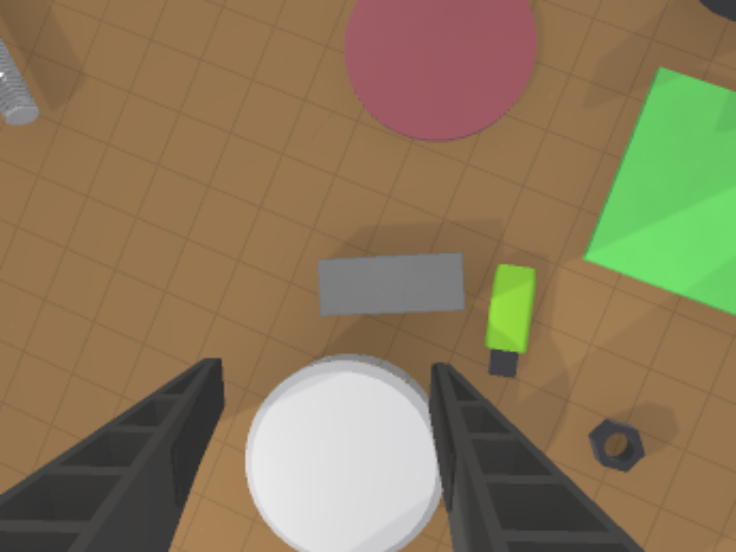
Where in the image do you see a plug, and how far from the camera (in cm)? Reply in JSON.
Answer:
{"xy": [508, 318], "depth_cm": 26.5}

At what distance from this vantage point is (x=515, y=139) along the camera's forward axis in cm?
27.4

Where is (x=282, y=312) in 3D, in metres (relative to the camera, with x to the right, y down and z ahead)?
(-0.041, 0.017, 0.283)

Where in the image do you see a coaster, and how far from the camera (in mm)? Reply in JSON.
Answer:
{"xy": [440, 45], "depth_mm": 274}

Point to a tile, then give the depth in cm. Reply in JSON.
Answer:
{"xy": [724, 199], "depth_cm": 26.0}

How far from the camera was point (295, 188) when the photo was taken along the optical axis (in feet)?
0.929

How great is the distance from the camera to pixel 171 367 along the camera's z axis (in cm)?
28.7

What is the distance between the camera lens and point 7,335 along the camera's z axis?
0.968ft

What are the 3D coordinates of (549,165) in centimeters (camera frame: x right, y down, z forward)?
(8.4, -5.1, 27.3)

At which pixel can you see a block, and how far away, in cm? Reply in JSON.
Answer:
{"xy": [391, 284], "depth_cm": 26.0}

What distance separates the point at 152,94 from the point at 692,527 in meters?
0.324

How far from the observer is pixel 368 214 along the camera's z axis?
28.0 centimetres

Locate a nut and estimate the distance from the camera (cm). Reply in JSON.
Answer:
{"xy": [630, 450], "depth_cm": 26.2}

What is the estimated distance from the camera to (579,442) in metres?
0.269

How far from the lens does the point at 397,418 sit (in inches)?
9.53

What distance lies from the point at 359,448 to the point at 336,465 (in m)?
0.012

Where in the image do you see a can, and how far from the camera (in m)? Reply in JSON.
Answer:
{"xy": [344, 459], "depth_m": 0.244}

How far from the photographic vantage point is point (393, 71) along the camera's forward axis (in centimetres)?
27.6
